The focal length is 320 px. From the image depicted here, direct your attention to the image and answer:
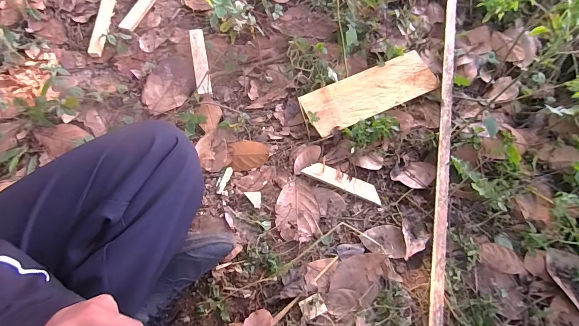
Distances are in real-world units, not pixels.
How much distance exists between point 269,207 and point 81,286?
0.325m

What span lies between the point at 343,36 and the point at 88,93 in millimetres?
578

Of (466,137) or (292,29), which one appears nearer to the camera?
(466,137)

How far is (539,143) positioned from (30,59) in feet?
3.730

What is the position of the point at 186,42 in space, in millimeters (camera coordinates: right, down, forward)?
(-251, -294, 793)

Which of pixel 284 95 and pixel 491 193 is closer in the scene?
pixel 491 193

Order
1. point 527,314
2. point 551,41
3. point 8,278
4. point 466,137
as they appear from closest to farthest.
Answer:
point 8,278 < point 527,314 < point 466,137 < point 551,41

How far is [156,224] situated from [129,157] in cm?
9.4

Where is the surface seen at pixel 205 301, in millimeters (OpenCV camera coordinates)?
(-141, 234, 546)

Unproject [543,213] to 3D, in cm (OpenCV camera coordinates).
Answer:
(48.0, 9.5, 61.2)

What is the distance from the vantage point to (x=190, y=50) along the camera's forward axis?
2.548 feet

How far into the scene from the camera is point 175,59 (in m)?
0.764

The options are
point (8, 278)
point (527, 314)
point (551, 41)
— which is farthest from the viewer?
point (551, 41)

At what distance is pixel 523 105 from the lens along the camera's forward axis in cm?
73.6

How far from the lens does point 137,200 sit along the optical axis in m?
0.407

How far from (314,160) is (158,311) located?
379mm

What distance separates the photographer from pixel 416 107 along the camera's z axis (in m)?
0.713

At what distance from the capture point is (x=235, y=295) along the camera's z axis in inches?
21.61

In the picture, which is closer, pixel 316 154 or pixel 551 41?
pixel 316 154

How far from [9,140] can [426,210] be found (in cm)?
83.1

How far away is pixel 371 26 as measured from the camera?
77.1 centimetres

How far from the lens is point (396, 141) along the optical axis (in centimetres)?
66.4

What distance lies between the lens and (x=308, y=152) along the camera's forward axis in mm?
674
